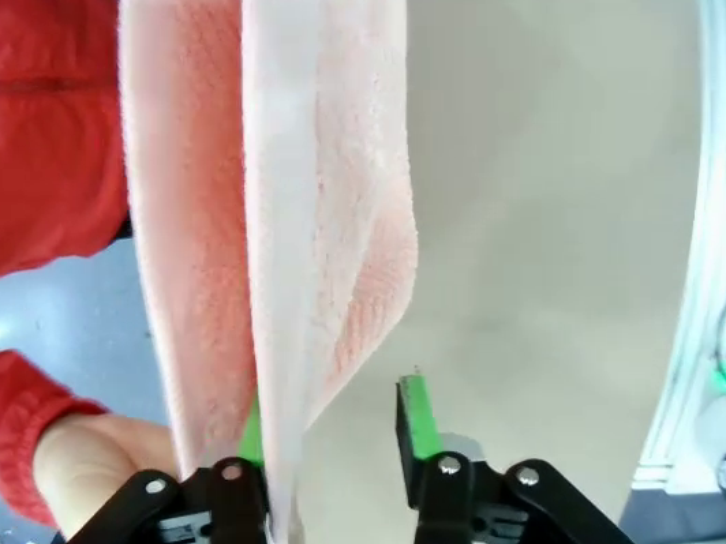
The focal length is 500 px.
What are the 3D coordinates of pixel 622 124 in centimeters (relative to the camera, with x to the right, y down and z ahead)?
(24.8, -14.0, 41.4)

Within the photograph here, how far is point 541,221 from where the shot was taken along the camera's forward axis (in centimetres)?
45.6

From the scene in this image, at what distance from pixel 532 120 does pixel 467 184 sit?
8.9 cm

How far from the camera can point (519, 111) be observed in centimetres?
43.2

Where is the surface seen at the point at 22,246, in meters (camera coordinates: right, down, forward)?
(-0.373, -0.029, 0.454)

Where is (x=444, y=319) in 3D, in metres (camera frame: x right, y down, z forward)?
(0.083, 0.049, 0.502)

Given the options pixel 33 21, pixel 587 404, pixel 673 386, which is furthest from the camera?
pixel 673 386

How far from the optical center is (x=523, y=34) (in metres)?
0.41

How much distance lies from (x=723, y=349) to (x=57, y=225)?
89.2 centimetres

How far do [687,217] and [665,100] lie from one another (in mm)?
118

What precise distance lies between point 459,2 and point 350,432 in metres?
0.48

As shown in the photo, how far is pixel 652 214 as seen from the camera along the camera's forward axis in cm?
43.1

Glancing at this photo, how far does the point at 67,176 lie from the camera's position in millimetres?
468

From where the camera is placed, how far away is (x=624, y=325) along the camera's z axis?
466 mm

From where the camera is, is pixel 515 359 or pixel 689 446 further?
pixel 689 446

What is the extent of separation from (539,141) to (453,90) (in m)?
0.09

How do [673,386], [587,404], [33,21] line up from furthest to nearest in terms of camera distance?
1. [673,386]
2. [587,404]
3. [33,21]

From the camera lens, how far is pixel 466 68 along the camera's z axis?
0.43 m

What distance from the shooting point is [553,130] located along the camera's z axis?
430mm

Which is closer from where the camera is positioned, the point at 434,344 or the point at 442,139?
the point at 442,139

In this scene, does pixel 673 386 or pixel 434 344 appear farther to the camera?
pixel 673 386

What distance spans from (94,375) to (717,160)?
6.955 ft

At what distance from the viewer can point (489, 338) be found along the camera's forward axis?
498 millimetres
